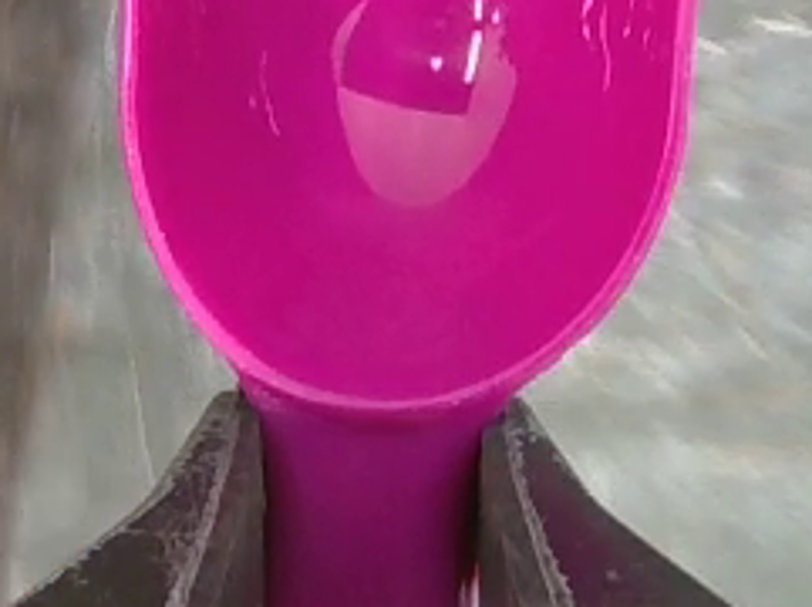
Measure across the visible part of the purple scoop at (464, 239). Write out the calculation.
True span ≈ 4.9 cm
Edges: (153, 239), (648, 239)
Span in pixels = 648 − 153 = 495 px
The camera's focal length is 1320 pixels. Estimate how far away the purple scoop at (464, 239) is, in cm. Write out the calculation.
Distance from the camera = focal length × true span / span in pixels = 1320 × 4.9 / 495 = 13.1 cm
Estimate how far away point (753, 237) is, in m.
0.25
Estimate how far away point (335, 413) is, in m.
0.13
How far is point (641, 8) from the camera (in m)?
0.12
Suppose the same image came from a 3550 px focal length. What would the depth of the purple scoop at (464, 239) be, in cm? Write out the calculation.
Distance from the camera = focal length × true span / span in pixels = 3550 × 4.9 / 495 = 35.1 cm
